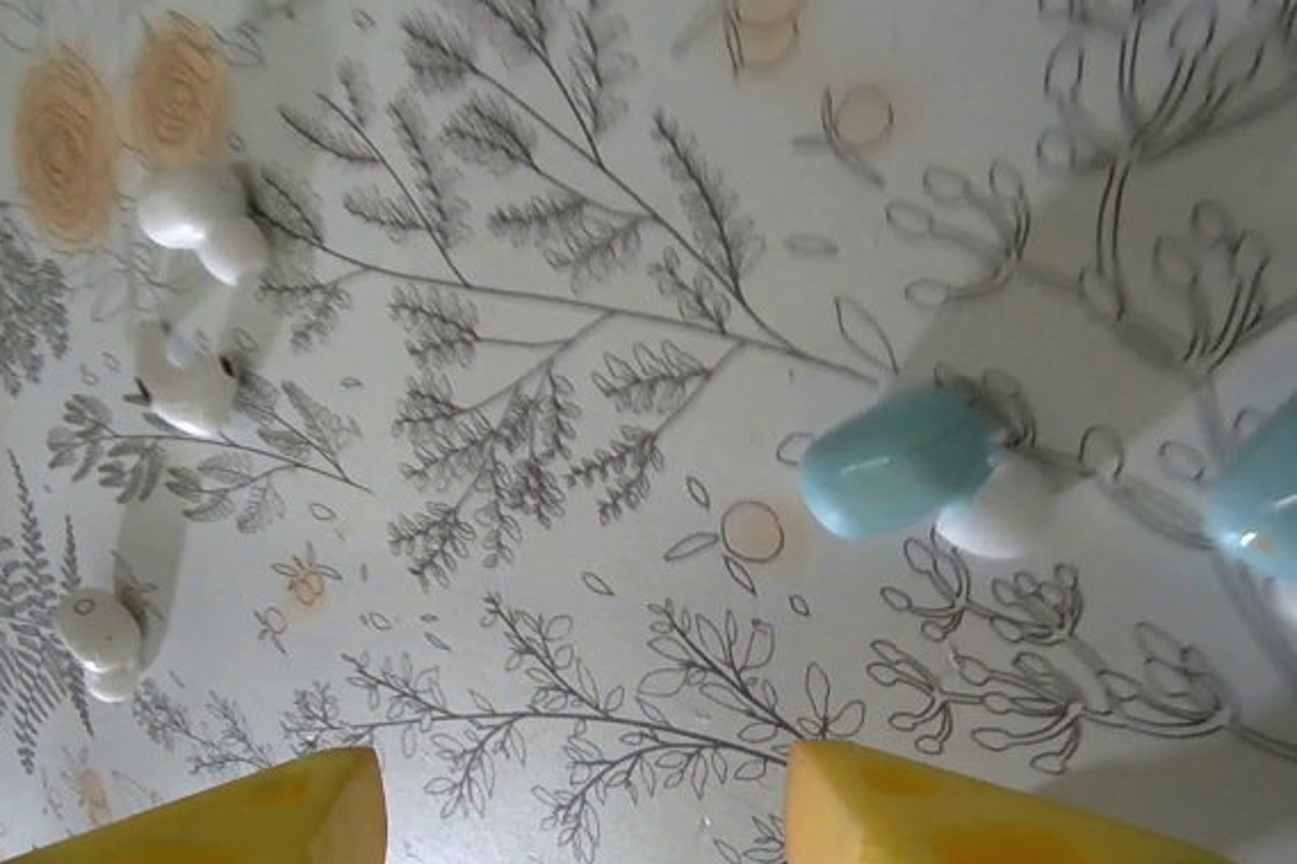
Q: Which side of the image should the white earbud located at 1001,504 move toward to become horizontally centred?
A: left
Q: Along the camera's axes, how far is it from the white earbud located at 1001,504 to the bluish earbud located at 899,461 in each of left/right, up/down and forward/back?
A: left 0.5 in / up 0.2 in / back 0.1 in
